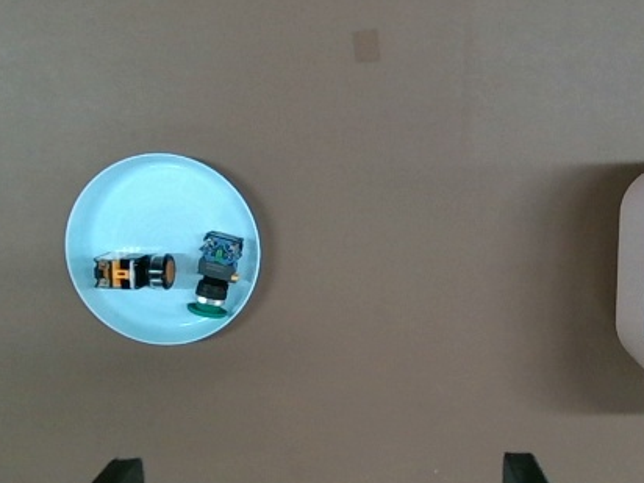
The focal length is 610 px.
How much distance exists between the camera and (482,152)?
22.51 inches

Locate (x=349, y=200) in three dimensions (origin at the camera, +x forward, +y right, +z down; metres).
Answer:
(0.587, 0.027, -0.039)

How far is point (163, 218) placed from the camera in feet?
1.968

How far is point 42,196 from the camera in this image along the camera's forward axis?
0.606m

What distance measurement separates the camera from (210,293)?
22.80 inches

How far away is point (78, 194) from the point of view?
0.604 m

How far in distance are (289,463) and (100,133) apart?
0.380 metres

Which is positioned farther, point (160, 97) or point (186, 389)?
point (186, 389)

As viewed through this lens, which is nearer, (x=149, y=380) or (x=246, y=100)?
(x=246, y=100)

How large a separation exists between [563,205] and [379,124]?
19.6cm

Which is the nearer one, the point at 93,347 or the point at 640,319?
the point at 640,319

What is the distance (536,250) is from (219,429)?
36.8 cm

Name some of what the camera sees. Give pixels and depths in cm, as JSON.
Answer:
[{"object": "plate", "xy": [160, 189], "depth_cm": 59.6}, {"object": "switch", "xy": [135, 272], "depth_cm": 57.1}]

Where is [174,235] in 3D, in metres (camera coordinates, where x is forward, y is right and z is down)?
(0.602, -0.143, -0.006)

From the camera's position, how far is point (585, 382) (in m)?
0.599

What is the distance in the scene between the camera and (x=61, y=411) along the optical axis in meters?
0.638

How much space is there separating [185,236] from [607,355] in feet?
1.438

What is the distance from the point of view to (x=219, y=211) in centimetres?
59.4
